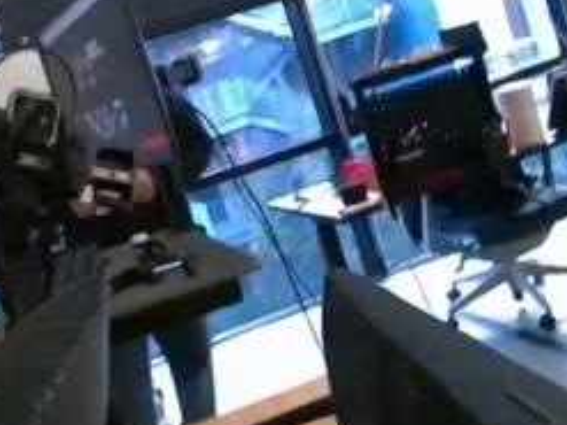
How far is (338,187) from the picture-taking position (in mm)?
2811

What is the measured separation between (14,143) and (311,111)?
3.578 meters

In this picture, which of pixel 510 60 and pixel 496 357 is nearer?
pixel 496 357

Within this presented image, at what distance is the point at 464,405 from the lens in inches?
2.82

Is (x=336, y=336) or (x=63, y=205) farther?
(x=63, y=205)

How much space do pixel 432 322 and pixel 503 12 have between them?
4734 millimetres

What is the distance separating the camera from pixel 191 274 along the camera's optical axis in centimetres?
119.7

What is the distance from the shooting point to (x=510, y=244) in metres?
3.237

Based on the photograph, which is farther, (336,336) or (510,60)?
(510,60)

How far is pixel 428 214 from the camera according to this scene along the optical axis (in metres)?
3.311

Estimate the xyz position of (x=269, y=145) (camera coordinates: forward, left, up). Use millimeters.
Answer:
(4009, 88, 357)

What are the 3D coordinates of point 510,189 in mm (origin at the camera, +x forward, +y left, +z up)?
(3336, -926, 102)

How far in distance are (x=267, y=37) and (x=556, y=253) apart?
176.0 cm

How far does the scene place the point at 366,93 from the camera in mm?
2520

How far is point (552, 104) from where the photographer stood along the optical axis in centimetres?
289.9

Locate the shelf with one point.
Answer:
(216, 405)

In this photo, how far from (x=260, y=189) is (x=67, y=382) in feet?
12.952

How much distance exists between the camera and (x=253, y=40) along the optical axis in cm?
396.8
